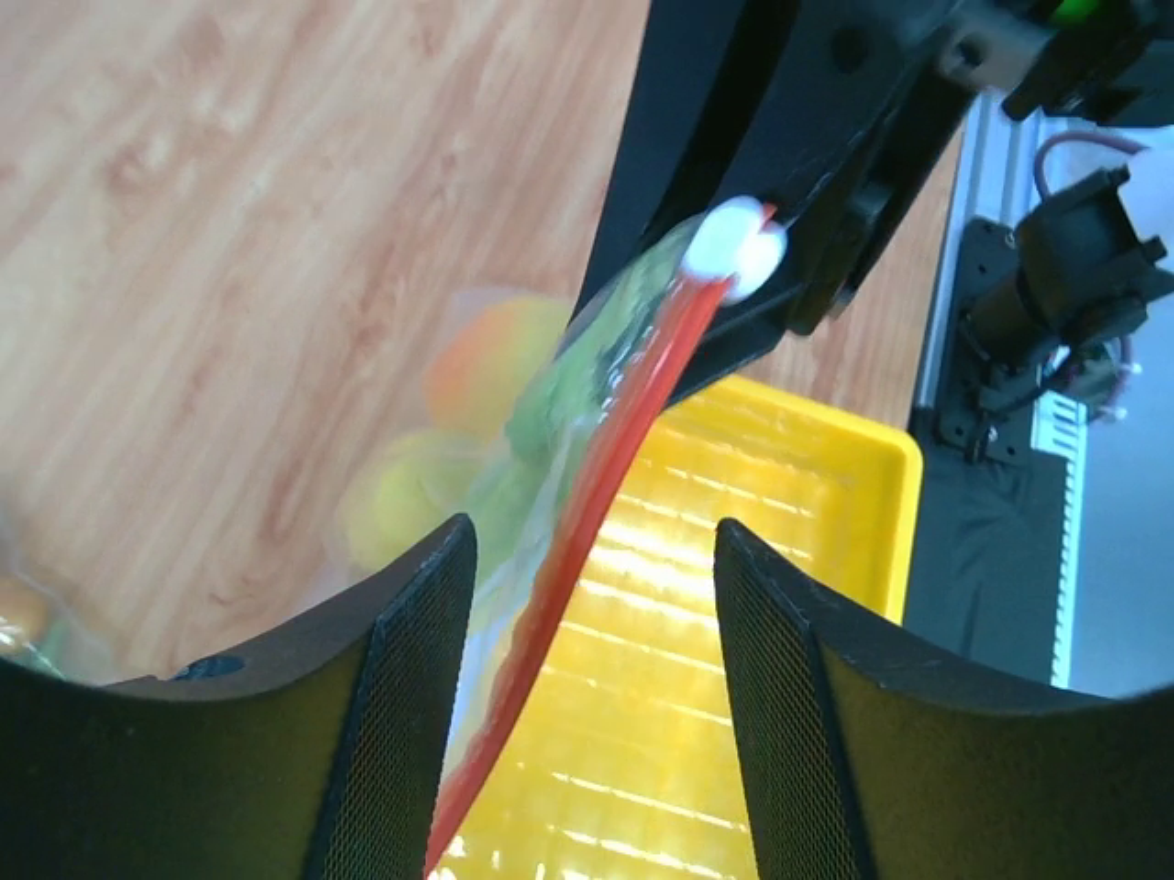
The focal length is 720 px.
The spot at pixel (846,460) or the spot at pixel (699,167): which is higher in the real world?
The spot at pixel (699,167) is higher.
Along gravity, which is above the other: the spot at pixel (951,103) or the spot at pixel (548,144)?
It's the spot at pixel (951,103).
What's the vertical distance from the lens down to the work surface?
The camera is at 16.9 inches.
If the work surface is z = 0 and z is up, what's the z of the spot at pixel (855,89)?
Its height is 13.2 inches.
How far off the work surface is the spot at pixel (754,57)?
It's 12.7 inches up.
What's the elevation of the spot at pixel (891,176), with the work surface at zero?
Its height is 11.9 inches.
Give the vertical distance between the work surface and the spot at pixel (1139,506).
Its height is 0.0 inches.
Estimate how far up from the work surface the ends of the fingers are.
The tips are 11.1 inches up.
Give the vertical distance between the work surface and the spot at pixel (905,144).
Its height is 12.2 inches.
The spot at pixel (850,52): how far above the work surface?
It's 13.4 inches up.
